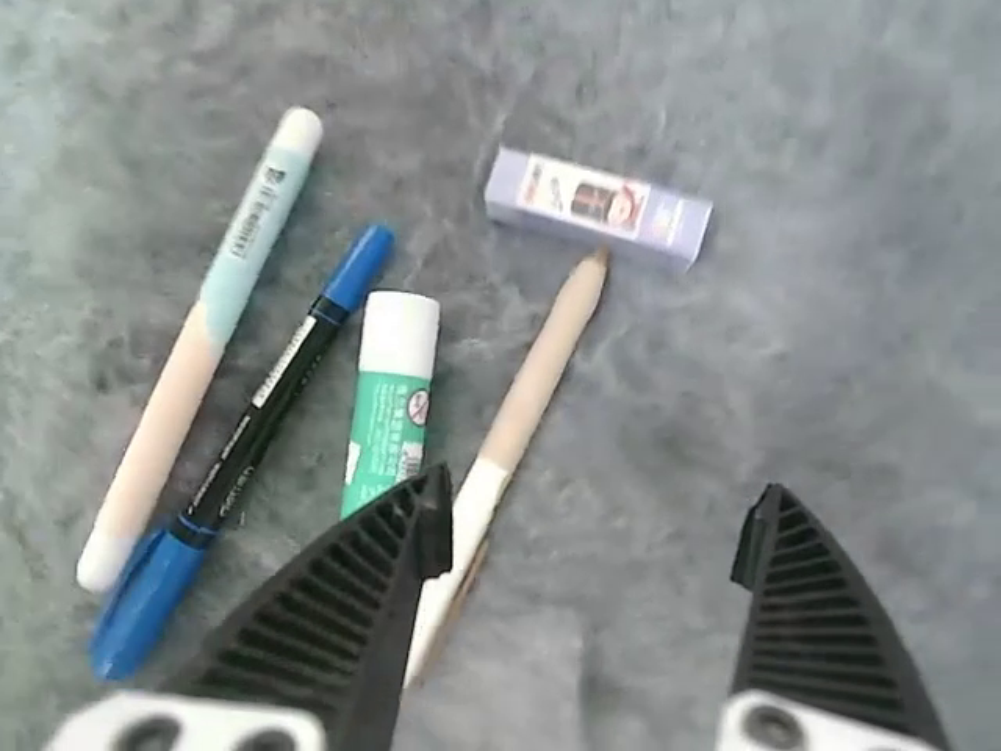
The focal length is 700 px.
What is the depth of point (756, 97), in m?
0.214
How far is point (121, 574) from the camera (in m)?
0.190
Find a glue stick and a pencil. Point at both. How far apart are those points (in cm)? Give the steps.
Glue stick: at (393, 399), depth ≈ 18.2 cm
Pencil: at (532, 377), depth ≈ 19.2 cm
Offset across the image ≈ 3.7 cm
Depth offset = 19.2 - 18.2 = 1.0 cm
Distance = √(offset across the image² + depth offset²) = √(3.7² + 1.0²) = 3.8 cm
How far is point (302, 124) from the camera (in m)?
0.203
